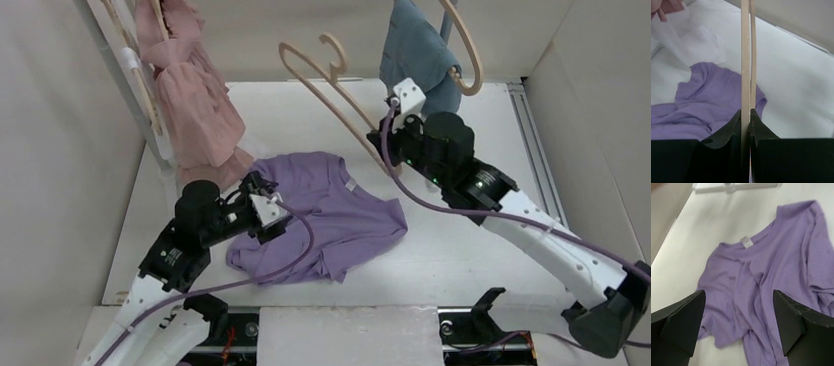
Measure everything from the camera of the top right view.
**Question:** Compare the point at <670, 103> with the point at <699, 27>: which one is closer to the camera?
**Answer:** Between the point at <670, 103> and the point at <699, 27>, the one more in the foreground is the point at <670, 103>.

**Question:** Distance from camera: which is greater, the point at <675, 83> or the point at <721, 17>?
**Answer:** Depth comparison of the point at <675, 83> and the point at <721, 17>: the farther is the point at <721, 17>.

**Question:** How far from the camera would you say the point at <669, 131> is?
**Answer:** The point at <669, 131> is at a depth of 0.407 metres.

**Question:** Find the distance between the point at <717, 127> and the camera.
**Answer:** The camera's distance to the point at <717, 127> comes out to 0.413 metres.

